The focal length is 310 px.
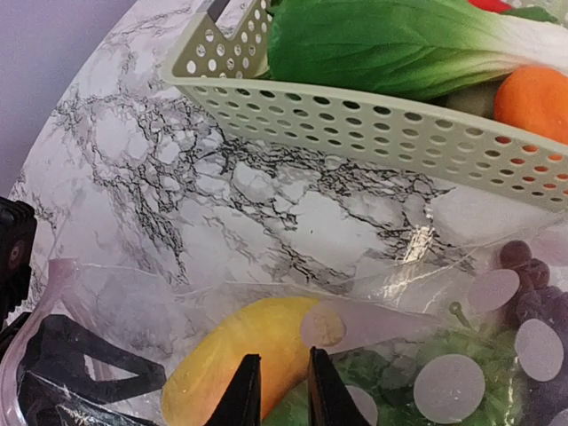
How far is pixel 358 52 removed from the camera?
5.02 inches

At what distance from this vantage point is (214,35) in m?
0.187

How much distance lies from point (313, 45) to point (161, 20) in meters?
0.329

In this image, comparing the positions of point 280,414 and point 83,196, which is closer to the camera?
point 280,414

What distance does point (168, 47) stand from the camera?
310 mm

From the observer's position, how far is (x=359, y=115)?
0.142 meters

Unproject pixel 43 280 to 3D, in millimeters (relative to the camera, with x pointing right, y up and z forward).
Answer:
(-264, -78, 269)

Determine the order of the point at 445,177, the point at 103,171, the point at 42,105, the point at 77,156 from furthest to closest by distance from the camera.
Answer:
the point at 42,105 > the point at 77,156 > the point at 103,171 > the point at 445,177

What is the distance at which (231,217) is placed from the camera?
0.219 metres

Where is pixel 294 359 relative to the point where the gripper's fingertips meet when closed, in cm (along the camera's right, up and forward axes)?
(0.6, -2.2, 4.3)

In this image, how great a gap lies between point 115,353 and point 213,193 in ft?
0.441

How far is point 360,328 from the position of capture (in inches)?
5.22

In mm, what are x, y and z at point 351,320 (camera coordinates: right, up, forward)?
(36, -53, 138)

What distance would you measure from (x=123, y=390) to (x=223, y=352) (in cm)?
7.3

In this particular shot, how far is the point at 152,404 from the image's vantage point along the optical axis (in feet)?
0.631

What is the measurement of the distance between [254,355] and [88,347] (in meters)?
0.125

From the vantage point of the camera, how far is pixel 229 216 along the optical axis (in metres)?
0.219

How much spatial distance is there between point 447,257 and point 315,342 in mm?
98

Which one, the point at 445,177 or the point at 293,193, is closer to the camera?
the point at 445,177

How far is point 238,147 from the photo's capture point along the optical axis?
235mm

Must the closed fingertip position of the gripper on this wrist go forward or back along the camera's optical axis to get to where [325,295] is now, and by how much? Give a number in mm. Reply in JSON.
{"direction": "forward", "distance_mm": 90}

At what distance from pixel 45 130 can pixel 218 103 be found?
14.26 inches

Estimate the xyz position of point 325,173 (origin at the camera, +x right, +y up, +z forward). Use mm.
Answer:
(33, 25, 207)

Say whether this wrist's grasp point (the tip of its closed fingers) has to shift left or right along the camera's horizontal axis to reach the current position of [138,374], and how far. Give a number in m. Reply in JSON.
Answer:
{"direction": "left", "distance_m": 0.086}

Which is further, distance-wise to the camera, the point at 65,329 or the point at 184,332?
the point at 184,332

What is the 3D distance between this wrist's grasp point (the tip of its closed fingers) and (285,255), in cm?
10.7

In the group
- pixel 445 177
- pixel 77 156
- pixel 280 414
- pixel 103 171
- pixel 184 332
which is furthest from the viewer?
pixel 77 156
